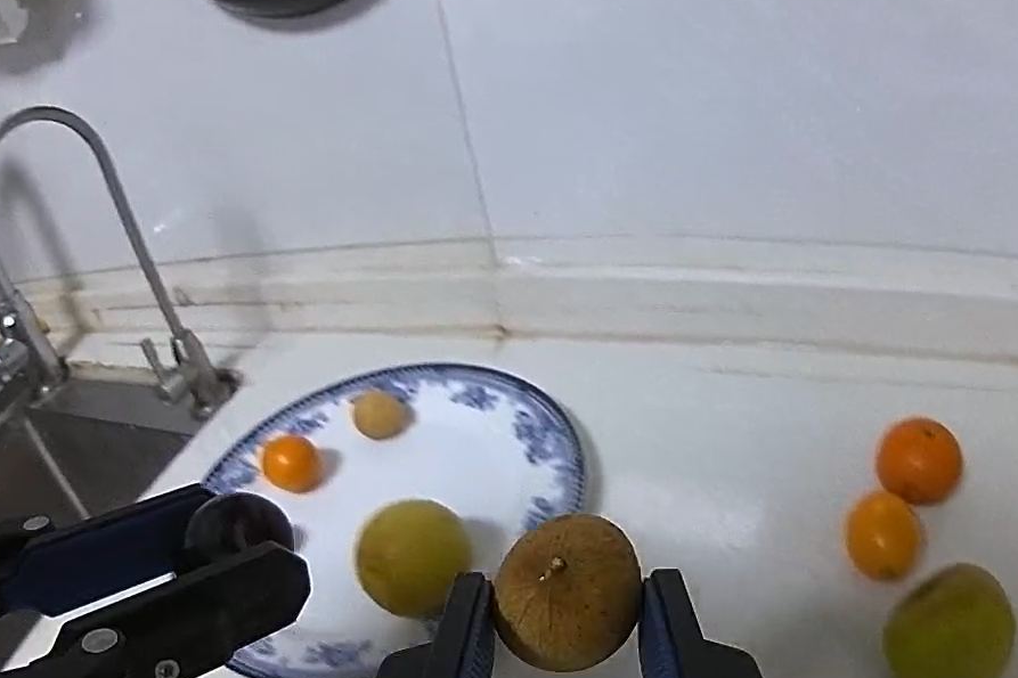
the small brown fruit at (570, 582) width across: 2.4 cm
the small brown fruit at (570, 582) camera range: 10.9 cm
the yellow-green fruit at (413, 546)/the yellow fruit at (381, 413) closer to camera: the yellow-green fruit
sensor-to-plate at (488, 443) distance: 36.7 cm
